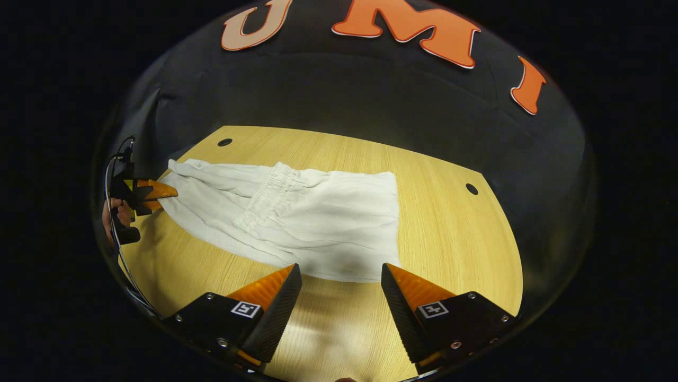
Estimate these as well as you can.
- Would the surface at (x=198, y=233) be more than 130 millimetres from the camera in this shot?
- yes
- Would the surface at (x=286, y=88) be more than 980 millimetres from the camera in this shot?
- no
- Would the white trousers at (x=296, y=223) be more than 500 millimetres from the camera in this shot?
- no
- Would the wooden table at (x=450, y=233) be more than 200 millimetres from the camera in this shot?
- yes
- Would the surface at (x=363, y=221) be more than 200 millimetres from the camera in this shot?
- yes
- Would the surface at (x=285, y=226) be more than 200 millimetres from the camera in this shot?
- yes
